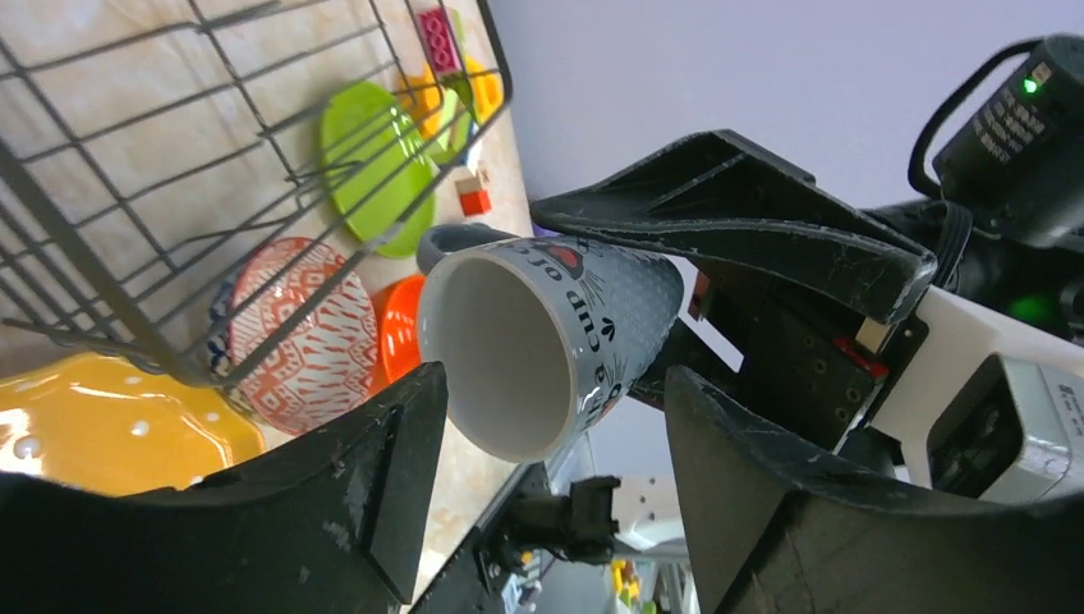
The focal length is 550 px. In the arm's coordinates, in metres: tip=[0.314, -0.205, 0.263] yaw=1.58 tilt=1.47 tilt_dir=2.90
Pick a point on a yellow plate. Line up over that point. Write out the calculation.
Yellow plate: pixel (110, 429)
Where the gripper would land: (38, 441)
Error right in the image ≈ 0.025 m
Error up in the image ≈ 0.011 m
Image right, in the arm's axes = (cos(yaw), sin(yaw)) = (cos(1.58), sin(1.58)) = (-0.009, 1.000)
Image up, in the arm's axes = (-sin(yaw), cos(yaw)) = (-1.000, -0.009)
Move = error right · image right + error up · image up = 0.025 · (-0.009, 1.000) + 0.011 · (-1.000, -0.009) = (-0.011, 0.025) m
Target = tip + move = (0.314, -0.205) + (-0.011, 0.025) = (0.303, -0.180) m
Length of the move = √((-0.011)² + 0.025²) = 0.027 m
Lined up already (within 0.02 m)? 0.027 ≥ 0.02, so no
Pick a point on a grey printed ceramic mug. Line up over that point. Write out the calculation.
Grey printed ceramic mug: pixel (540, 367)
Where the gripper would land: (38, 441)
Error right in the image ≈ 0.019 m
Error up in the image ≈ 0.011 m
Image right, in the arm's axes = (cos(yaw), sin(yaw)) = (cos(1.58), sin(1.58)) = (-0.009, 1.000)
Image up, in the arm's axes = (-sin(yaw), cos(yaw)) = (-1.000, -0.009)
Move = error right · image right + error up · image up = 0.019 · (-0.009, 1.000) + 0.011 · (-1.000, -0.009) = (-0.011, 0.019) m
Target = tip + move = (0.314, -0.205) + (-0.011, 0.019) = (0.303, -0.186) m
Length of the move = √((-0.011)² + 0.019²) = 0.022 m
Lined up already (within 0.02 m)? 0.022 ≥ 0.02, so no
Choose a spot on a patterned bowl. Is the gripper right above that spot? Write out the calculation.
Patterned bowl: pixel (309, 383)
Where the gripper would land: (38, 441)
Error right in the image ≈ 0.130 m
Error up in the image ≈ 0.061 m
Image right, in the arm's axes = (cos(yaw), sin(yaw)) = (cos(1.58), sin(1.58)) = (-0.009, 1.000)
Image up, in the arm's axes = (-sin(yaw), cos(yaw)) = (-1.000, -0.009)
Move = error right · image right + error up · image up = 0.130 · (-0.009, 1.000) + 0.061 · (-1.000, -0.009) = (-0.062, 0.129) m
Target = tip + move = (0.314, -0.205) + (-0.062, 0.129) = (0.252, -0.076) m
Length of the move = √((-0.062)² + 0.129²) = 0.143 m
Lined up (within 0.02 m)? 0.143 ≥ 0.02, so no
